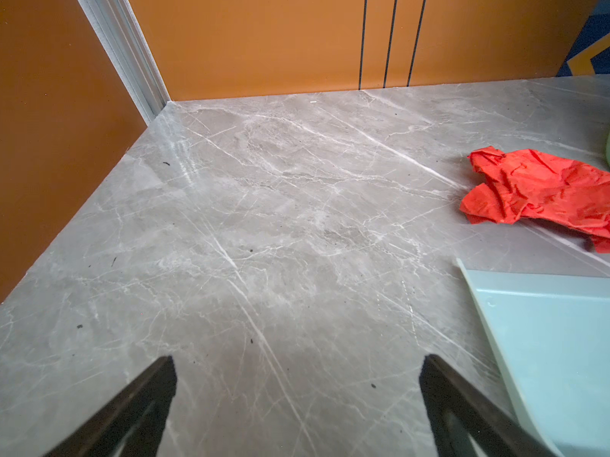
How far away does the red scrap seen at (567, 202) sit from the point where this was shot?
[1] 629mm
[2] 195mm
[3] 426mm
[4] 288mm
2
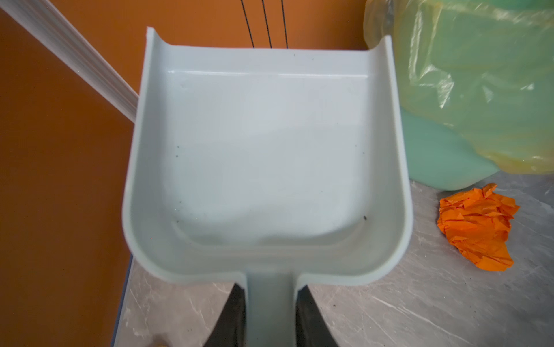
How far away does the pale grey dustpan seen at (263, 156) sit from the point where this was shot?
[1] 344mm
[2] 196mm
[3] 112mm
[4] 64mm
3
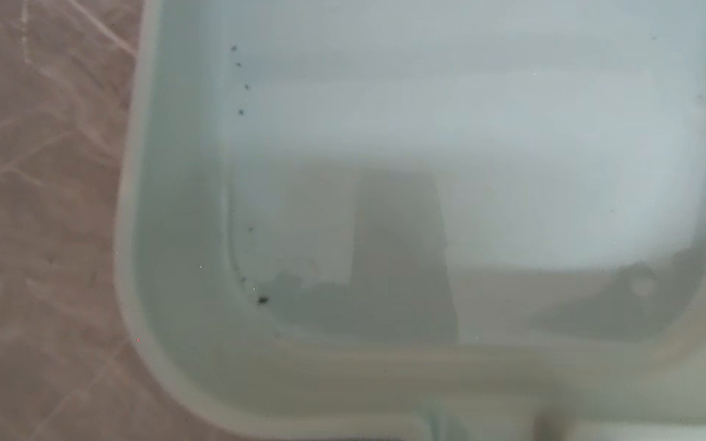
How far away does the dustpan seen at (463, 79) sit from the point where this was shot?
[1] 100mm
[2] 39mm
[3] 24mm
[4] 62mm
1
